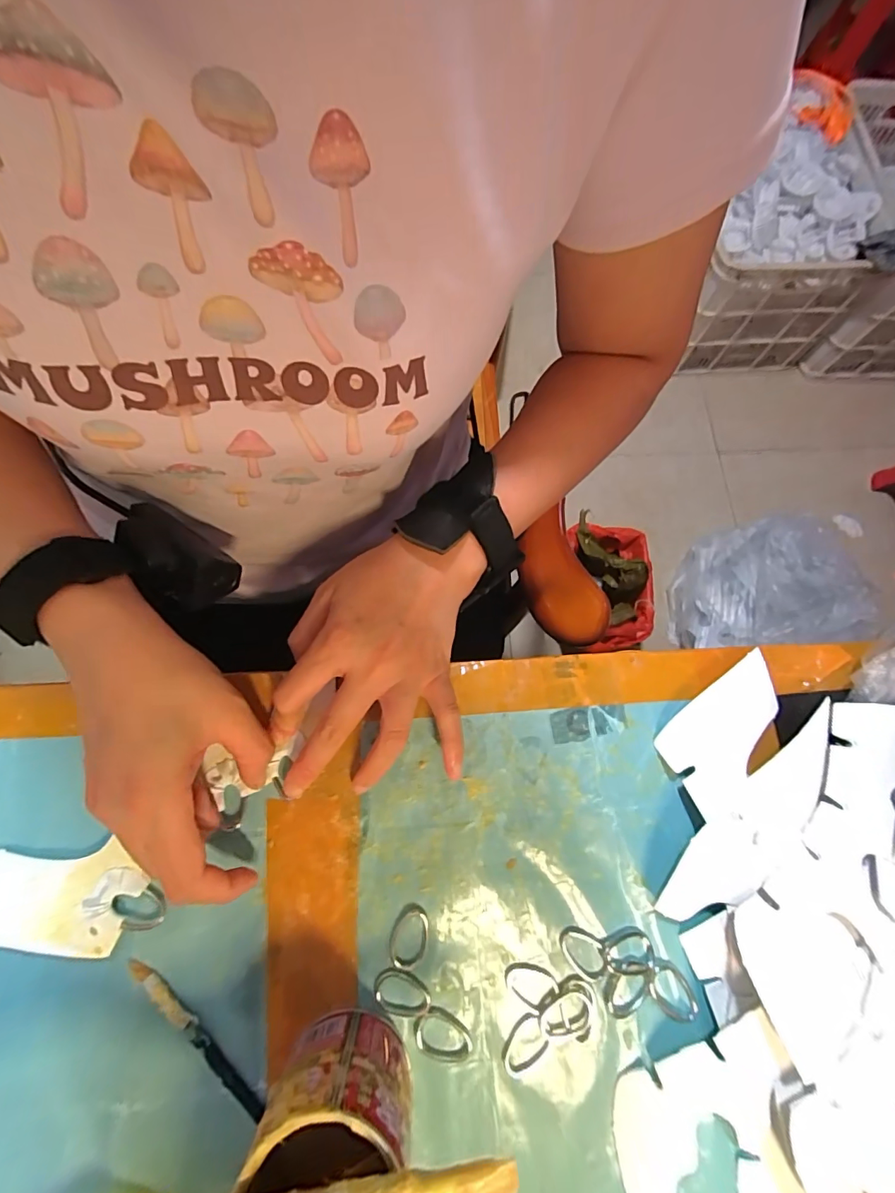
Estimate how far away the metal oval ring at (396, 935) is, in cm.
24.8
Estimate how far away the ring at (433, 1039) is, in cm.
23.7
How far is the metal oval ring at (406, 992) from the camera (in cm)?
24.2
